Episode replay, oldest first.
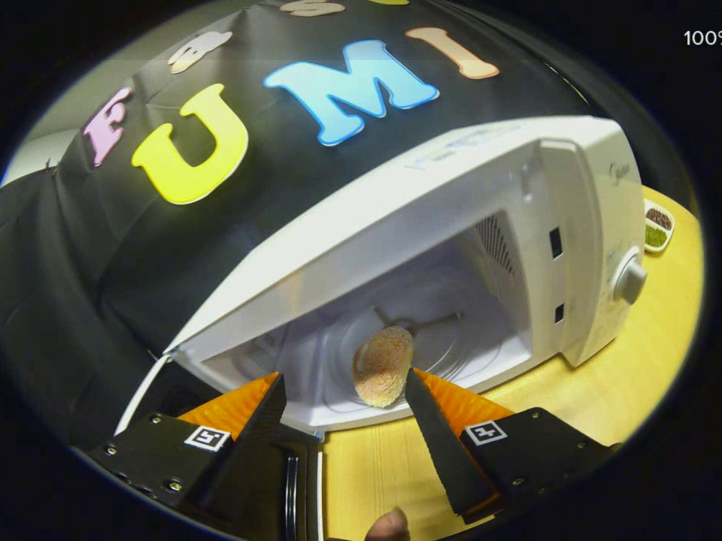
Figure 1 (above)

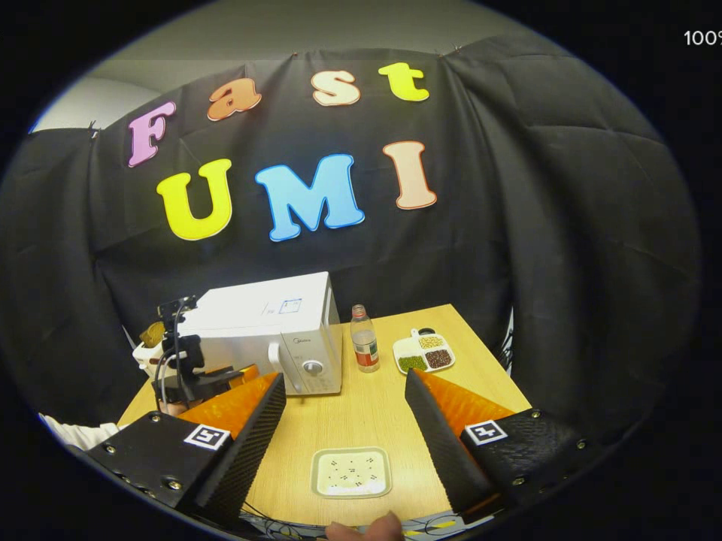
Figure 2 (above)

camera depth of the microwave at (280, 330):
430 mm
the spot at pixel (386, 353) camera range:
648 mm
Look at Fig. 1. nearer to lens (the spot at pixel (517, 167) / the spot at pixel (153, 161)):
the spot at pixel (517, 167)
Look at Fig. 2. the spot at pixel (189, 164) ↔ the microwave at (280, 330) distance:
809 mm
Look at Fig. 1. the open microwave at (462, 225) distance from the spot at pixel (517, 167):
50 mm
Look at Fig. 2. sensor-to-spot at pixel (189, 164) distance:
665 mm
